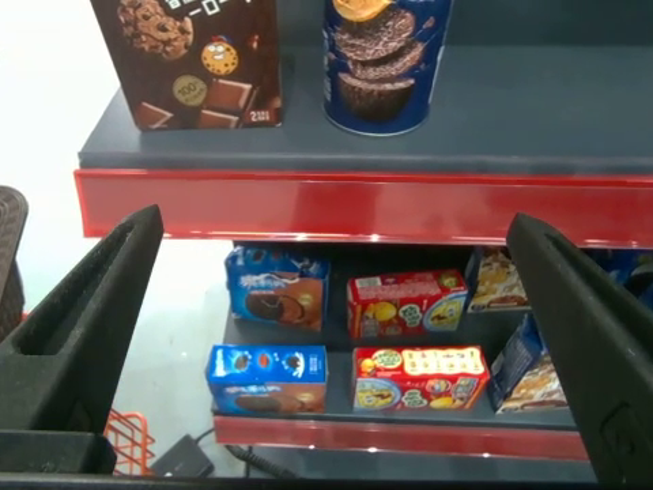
camera range to the spot at (546, 444) = 520 millimetres.
which nearer the spot at (236, 433) vs the spot at (373, 204) = The spot at (373, 204).
depth reading for the spot at (202, 323) = 1108 millimetres.
distance from the spot at (246, 202) to the spot at (460, 354) = 343 millimetres.
distance from camera to the spot at (246, 202) = 237 millimetres.
the spot at (460, 354) observed depth = 487 millimetres.
the spot at (93, 272) camera range = 94 millimetres.
